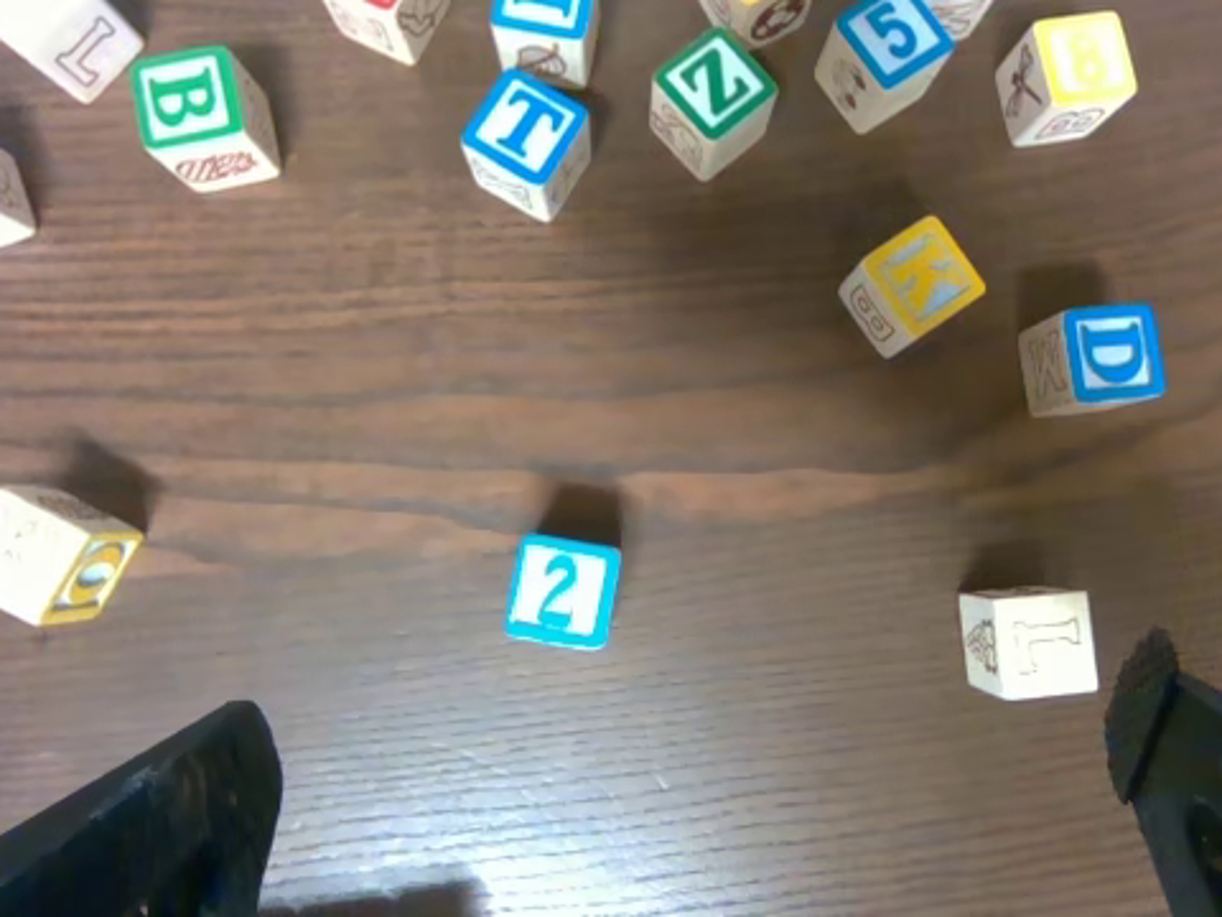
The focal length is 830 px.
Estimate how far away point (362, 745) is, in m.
0.263
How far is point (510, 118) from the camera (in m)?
0.256
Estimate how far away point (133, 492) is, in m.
0.266
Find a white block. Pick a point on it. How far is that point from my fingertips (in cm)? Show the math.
Where the fingertips would meet: pixel (675, 759), depth: about 9.5 cm
White block: pixel (1029, 645), depth: about 25.0 cm
Ahead = object depth - fingertip depth = 25.0 - 9.5 = 15.5 cm
Right of the fingertips: about 10.7 cm
Down from the fingertips: about 2.3 cm
Distance = sqrt(ahead^2 + right^2 + down^2) = sqrt(15.5^2 + 10.7^2 + 2.3^2) = 19.0 cm
